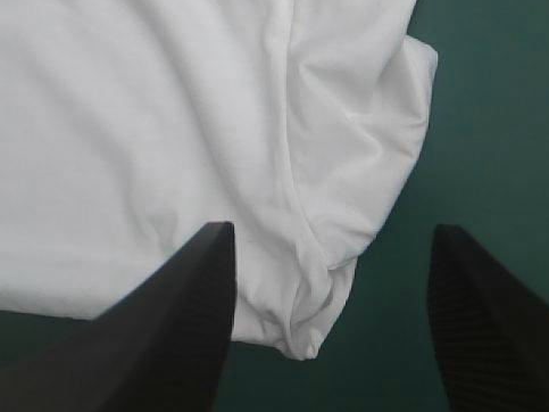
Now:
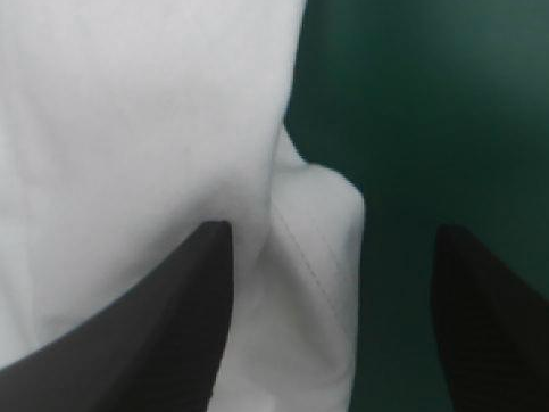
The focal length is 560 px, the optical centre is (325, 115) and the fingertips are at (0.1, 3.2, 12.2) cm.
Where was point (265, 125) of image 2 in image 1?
[408, 2]
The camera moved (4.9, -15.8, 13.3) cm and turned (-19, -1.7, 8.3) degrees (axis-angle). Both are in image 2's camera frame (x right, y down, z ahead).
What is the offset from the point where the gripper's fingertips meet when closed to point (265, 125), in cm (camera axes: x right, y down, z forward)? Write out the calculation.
Match in image 1: (408, 2)
Lens distortion: small
Without the rotation = (408, 2) rotated by (19, 1.7, -8.3) degrees = (404, -229)
Shift in y = -229 - 125 = -354 px
Pixels from centre = -229 - 115 = -344 px
Depth = (focal length * move down - pixels from centre * move ahead) / shift = (560 * (-15.8) - (-344) * 13.3) / (-354) = (-8848 - (-4575.2)) / (-354) = -4272.8 / (-354) = 12.1 cm
Right of the camera = (x - centre x) * depth / focal length = (265 - 325) * 12.1 / 560 = -1.3 cm
Down from the camera = (y - centre y) * depth / focal length = (125 - 115) * 12.1 / 560 = 0.2 cm
From the fingertips = (right, down, depth) - fingertips = (-1.3, 0.2, 12.1) - (0.1, 3.2, 12.2) = (-1.4, -3.0, -0.1) cm
Would the fingertips close on that exact spot? no
